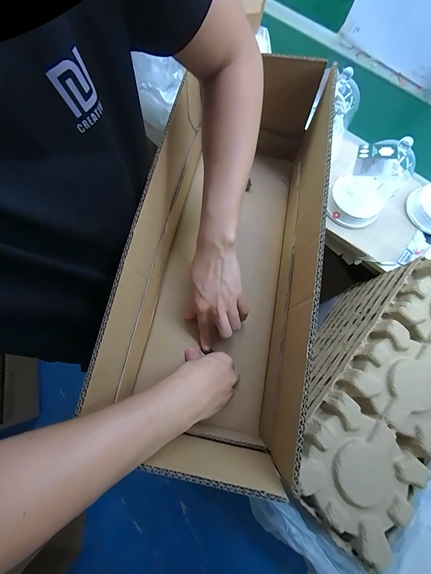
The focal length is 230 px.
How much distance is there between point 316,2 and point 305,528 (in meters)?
1.84

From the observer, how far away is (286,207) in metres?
0.46

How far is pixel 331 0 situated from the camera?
1.03 meters

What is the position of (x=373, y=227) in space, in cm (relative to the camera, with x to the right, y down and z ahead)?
(43.6, -16.5, 63.8)

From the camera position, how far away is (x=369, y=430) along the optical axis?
0.39m

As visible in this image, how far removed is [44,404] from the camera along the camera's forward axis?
3.653ft

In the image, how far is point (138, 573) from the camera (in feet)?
3.30

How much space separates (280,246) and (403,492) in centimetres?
45.0

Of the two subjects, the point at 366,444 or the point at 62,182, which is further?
the point at 366,444

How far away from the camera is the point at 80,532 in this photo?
40.25 inches

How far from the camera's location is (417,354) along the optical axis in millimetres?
431

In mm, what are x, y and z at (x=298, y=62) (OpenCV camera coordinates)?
(129, -350, 362)

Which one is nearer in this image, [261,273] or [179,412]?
[179,412]

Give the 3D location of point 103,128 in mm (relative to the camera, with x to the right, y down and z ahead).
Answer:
(-103, -146, 213)

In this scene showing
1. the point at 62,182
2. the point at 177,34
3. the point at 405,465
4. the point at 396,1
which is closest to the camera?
the point at 62,182

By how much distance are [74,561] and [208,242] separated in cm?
147.8

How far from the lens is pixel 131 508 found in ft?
3.63

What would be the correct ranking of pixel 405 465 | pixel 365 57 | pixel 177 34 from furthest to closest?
1. pixel 365 57
2. pixel 405 465
3. pixel 177 34

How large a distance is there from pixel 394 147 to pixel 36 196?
24.43 inches

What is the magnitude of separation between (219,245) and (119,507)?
1421 mm

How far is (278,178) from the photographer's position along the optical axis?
1.589ft

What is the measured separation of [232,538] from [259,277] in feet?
4.48

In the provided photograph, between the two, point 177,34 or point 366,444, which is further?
point 366,444
